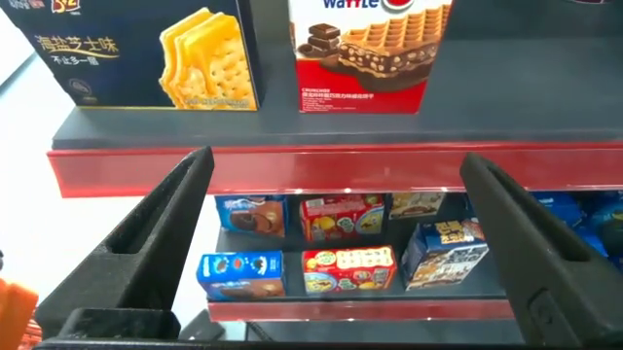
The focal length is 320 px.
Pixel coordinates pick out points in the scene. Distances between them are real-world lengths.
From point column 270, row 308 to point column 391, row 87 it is 454 mm.
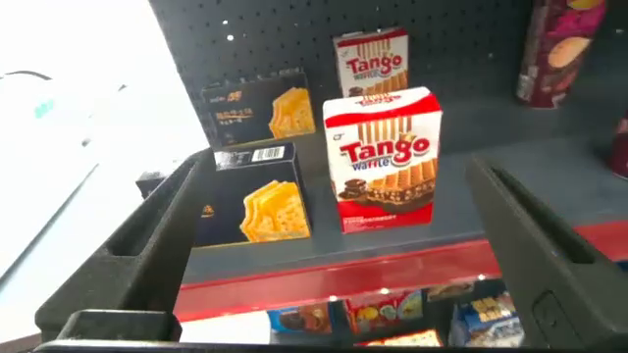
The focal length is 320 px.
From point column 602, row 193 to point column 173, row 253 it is 433 mm.
